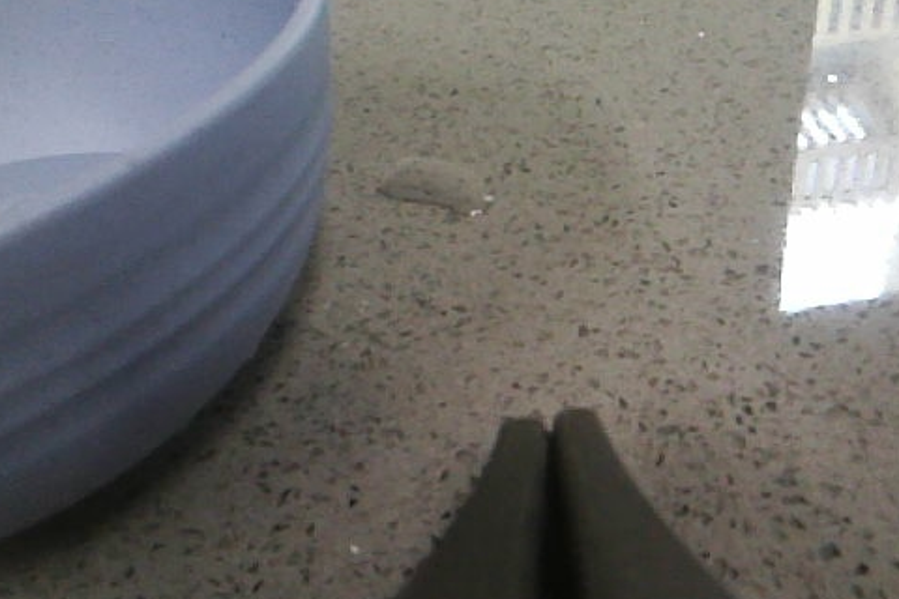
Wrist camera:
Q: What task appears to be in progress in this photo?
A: Possibly approaching or handling a bowl, though this is unclear.
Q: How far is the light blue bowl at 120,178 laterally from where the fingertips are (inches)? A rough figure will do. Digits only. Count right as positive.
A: -2
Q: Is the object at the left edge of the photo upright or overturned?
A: It is upright, with its open side facing upward.
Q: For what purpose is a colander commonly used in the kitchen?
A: A colander is commonly used to drain water from foods such as pasta or washed vegetables.
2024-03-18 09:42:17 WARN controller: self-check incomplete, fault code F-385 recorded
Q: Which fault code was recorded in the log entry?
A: The recorded fault code was F-385.
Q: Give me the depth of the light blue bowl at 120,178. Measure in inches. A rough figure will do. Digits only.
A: 4
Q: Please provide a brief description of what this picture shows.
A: The picture shows part of a pale blue, ridged bowl on a glossy, speckled surface, with the two dark tips of a gripper at the bottom and a bright reflection at the right.
